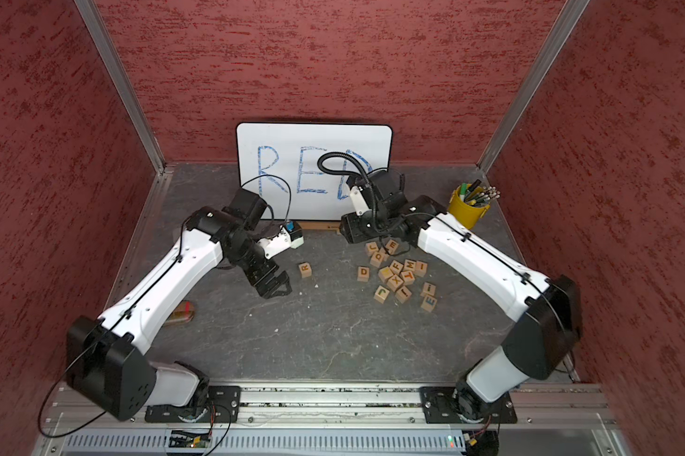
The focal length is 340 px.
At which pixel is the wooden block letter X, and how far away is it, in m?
(394, 283), 0.915 m
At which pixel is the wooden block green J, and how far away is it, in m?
(381, 292), 0.900 m
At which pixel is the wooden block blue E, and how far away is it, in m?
(428, 302), 0.886 m
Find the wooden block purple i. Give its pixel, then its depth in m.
(403, 293), 0.901 m
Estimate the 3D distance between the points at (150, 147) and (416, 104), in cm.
91.1
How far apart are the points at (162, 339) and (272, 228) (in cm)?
44.5
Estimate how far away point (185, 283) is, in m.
0.490
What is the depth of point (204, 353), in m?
0.830
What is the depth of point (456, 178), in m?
1.201
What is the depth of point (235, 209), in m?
0.629
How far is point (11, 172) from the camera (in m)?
0.642
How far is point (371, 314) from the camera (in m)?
0.891
